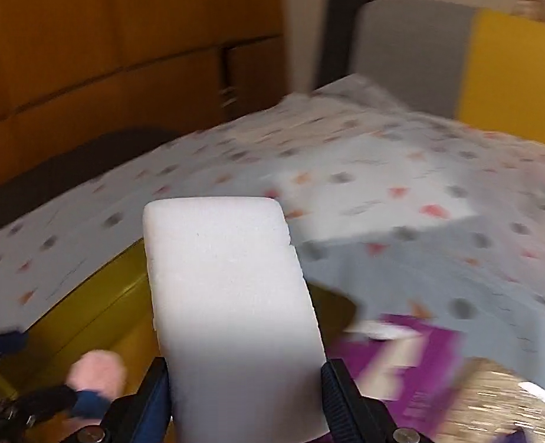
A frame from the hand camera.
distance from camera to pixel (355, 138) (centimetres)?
Depth: 65 cm.
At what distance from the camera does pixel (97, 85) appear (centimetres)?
Approximately 99 cm.
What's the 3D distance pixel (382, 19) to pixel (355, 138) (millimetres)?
Close to 575 mm.
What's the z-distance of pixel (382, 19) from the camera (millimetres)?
The camera is 939 mm from pixel (382, 19).
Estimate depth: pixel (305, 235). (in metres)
About 0.47 m.
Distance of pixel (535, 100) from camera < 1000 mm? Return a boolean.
True
